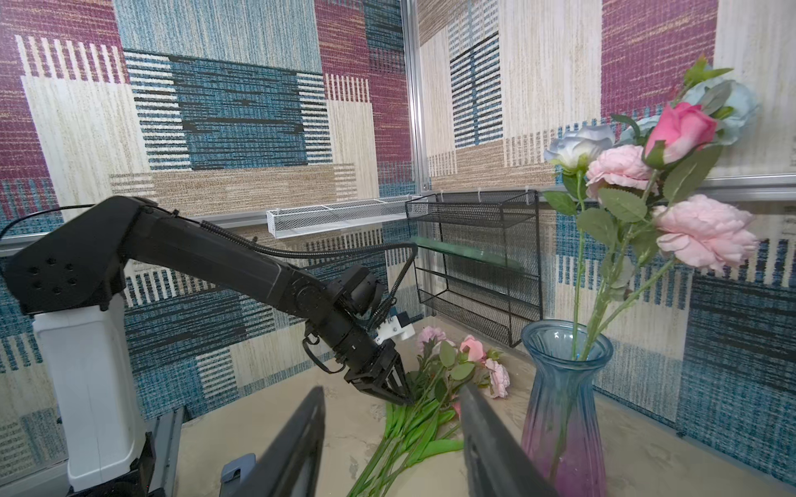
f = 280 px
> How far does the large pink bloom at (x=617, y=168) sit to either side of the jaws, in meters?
0.259 meters to the right
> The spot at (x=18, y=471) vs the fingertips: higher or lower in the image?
lower
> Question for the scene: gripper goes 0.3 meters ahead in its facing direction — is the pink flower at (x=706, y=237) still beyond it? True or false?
false
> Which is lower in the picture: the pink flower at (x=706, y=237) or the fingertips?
the fingertips
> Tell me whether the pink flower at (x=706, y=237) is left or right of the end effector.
right
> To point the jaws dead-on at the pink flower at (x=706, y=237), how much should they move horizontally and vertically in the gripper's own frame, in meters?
0.293 meters to the right, then 0.022 meters down
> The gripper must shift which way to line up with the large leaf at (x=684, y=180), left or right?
right
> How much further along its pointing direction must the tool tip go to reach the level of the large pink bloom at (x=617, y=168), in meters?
about 0.268 meters
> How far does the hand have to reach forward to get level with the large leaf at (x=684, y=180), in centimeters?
about 22.2 centimeters
